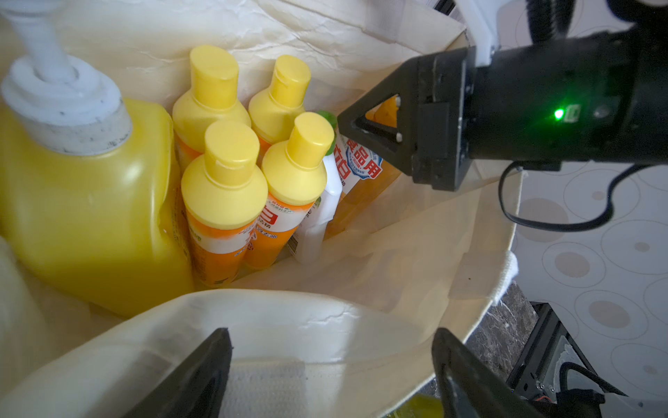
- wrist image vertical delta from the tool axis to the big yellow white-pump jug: 4.0 cm up
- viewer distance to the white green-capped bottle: 26.4 cm
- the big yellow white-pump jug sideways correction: 11.4 cm to the left
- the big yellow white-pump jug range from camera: 11.1 cm
